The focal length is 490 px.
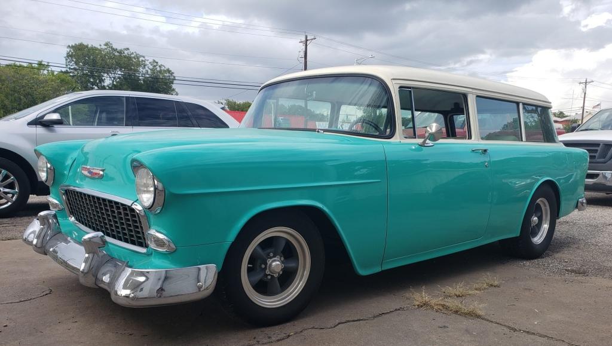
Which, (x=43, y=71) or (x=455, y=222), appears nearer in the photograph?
(x=455, y=222)

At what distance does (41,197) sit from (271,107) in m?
5.85

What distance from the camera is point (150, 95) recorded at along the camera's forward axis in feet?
23.1

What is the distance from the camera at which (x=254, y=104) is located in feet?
14.2

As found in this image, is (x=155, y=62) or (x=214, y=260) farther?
(x=155, y=62)

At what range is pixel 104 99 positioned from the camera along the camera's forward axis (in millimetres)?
6645

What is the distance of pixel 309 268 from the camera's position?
292 cm

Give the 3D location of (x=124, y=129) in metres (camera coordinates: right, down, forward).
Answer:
(-2.45, -0.59, 6.64)

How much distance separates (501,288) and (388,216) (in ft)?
4.07

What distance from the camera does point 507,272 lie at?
4.26 metres

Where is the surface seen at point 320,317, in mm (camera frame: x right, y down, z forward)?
(86, 885, 3002)

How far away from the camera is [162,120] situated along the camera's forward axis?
274 inches

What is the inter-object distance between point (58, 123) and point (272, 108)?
357 cm

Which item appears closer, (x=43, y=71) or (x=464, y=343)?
(x=464, y=343)

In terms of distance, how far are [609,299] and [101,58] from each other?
2358 inches

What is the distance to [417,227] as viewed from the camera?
11.2ft

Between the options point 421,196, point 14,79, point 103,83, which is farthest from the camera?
point 103,83

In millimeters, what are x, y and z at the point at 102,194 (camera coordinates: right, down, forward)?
(-1123, 119, 2709)

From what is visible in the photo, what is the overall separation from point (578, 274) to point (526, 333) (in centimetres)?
173

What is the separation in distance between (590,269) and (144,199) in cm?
393

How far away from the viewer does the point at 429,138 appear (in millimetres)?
3488

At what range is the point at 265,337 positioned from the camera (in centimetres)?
266

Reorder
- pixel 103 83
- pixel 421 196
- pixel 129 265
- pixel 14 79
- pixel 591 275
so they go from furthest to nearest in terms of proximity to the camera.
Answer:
pixel 103 83 → pixel 14 79 → pixel 591 275 → pixel 421 196 → pixel 129 265
